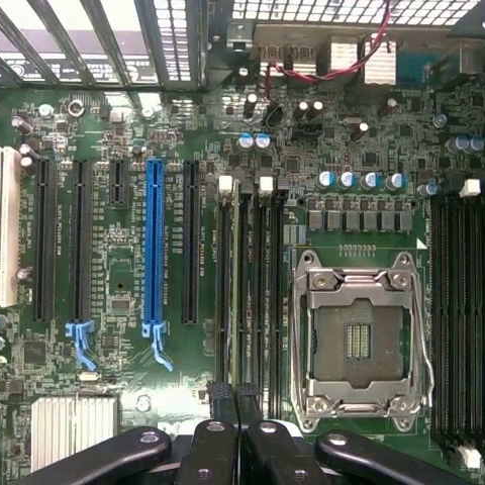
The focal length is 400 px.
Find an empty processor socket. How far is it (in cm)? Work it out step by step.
Location: (358, 338)
Opposite edges: (360, 268), (362, 417)
Size in the image = sqrt((362 - 360)^2 + (417 - 268)^2) = 149 px
Physical size ≈ 8.5 cm
Depth = focal length * physical size / size in the image = 400 * 8.5 / 149 = 22.8 cm
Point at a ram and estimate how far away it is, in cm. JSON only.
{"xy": [235, 284], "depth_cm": 22.5}
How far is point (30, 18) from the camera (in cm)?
16.4
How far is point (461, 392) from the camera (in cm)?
22.9
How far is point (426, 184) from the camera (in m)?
0.23
